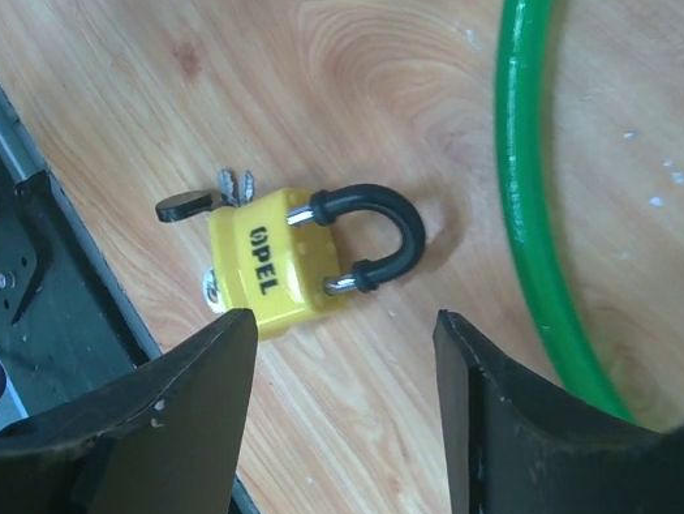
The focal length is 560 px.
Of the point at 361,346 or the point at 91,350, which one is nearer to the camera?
the point at 361,346

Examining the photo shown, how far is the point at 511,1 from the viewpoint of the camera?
142mm

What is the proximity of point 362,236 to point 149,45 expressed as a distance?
0.448 feet

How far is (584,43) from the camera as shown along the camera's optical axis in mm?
143

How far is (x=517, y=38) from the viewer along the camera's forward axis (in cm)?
14.2

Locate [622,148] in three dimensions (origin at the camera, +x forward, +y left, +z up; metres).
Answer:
(0.141, -0.073, 0.028)

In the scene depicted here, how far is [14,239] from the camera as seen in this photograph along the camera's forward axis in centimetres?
32.5

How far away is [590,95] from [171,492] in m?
0.134

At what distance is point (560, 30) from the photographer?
0.480ft

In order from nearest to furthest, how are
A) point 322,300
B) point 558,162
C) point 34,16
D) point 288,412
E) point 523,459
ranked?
1. point 523,459
2. point 558,162
3. point 322,300
4. point 288,412
5. point 34,16

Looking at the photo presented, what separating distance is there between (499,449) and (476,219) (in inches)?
4.15

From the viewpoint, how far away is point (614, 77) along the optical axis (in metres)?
0.140

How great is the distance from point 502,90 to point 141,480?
0.407 feet

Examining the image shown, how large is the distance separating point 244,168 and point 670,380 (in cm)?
16.2

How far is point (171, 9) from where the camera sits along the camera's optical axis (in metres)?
0.236

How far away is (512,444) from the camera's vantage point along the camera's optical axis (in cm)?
6.5

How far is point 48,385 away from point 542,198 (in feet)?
1.014

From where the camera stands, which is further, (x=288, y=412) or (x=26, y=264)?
(x=26, y=264)

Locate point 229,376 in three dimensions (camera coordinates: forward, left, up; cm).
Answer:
(12.2, 2.4, -2.6)

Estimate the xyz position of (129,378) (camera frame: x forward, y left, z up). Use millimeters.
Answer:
(98, 37, -21)

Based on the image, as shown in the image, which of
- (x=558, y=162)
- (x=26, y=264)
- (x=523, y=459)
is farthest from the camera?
(x=26, y=264)

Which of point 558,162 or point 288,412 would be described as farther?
point 288,412

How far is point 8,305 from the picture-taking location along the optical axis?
344 mm
